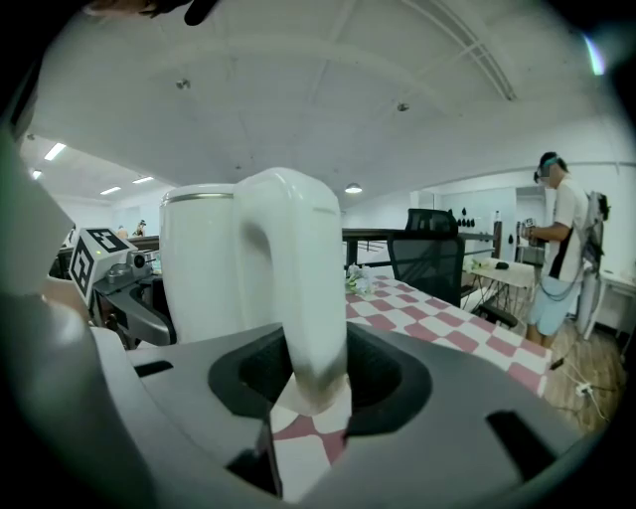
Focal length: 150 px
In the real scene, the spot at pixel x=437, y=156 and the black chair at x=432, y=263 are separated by 11.0 feet, point to point.
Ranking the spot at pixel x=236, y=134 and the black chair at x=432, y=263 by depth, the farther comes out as the spot at pixel x=236, y=134.
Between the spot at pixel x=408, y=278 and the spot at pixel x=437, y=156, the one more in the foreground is the spot at pixel x=408, y=278.
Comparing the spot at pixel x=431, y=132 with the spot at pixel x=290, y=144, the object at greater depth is the spot at pixel x=290, y=144.
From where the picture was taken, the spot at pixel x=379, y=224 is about 16.8 feet away.
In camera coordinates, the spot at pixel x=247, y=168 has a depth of 14.0 feet.
